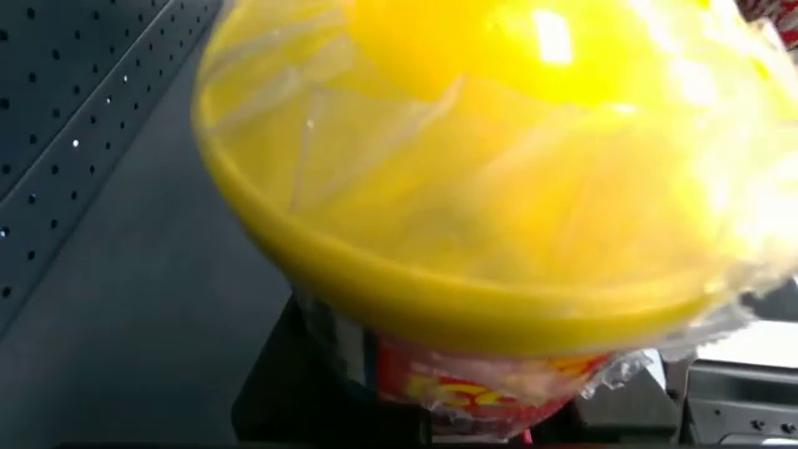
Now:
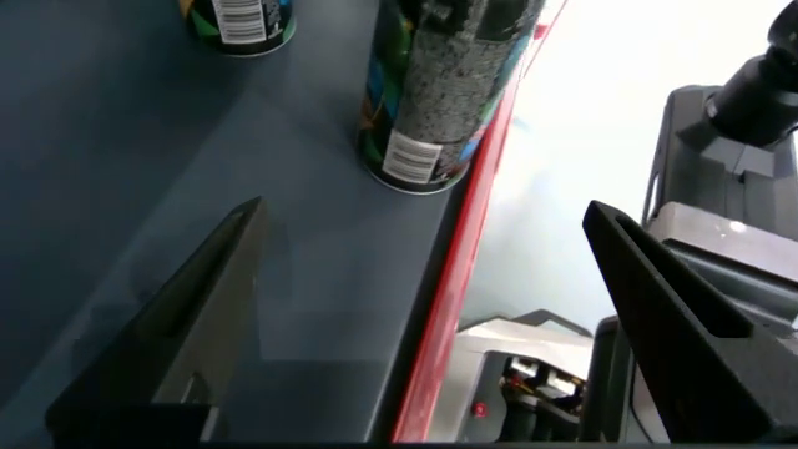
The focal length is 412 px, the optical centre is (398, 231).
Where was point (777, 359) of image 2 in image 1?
on the gripper
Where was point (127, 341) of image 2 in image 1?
on the gripper
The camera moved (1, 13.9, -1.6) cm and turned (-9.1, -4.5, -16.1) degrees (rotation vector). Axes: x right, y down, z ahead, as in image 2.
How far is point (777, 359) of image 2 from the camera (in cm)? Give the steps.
In image 1: it moves with the camera, so can't triangulate
Depth by eye ≈ 7.4 cm
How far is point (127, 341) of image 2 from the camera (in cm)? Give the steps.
In image 1: it moves with the camera, so can't triangulate
Depth by eye ≈ 7.4 cm
